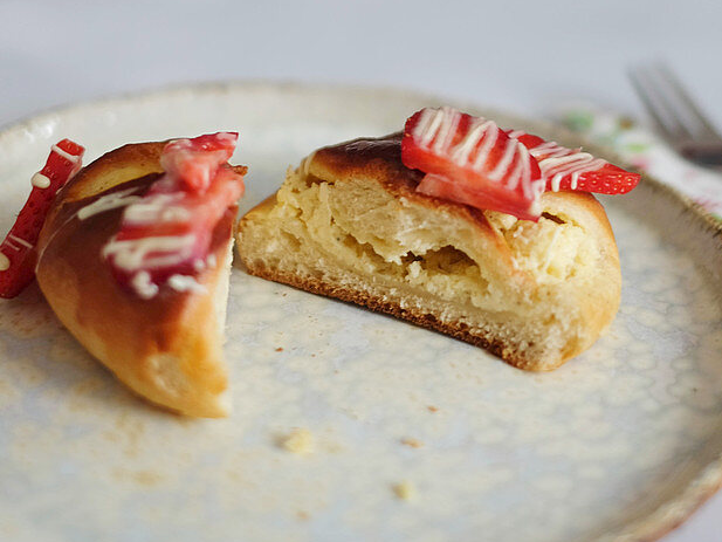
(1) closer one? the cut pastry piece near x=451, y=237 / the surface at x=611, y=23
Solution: The cut pastry piece near x=451, y=237
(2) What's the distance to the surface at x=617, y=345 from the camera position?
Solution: About 42.6cm
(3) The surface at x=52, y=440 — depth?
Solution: About 39.0cm
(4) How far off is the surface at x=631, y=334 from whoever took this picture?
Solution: About 42.9cm
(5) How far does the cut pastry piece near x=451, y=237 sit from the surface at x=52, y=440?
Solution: About 9.7cm
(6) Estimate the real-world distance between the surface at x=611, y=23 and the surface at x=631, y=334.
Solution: About 21.1cm
